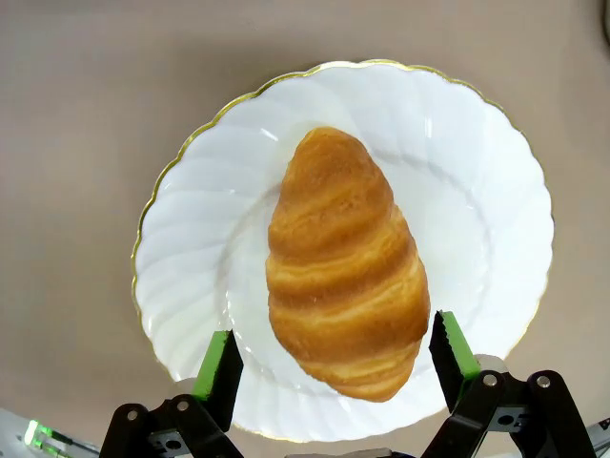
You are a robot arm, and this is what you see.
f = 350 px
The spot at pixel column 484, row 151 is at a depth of 138 mm.
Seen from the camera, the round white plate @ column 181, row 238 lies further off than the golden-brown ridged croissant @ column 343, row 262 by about 22 mm.
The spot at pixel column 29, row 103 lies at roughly 119 mm from the camera.
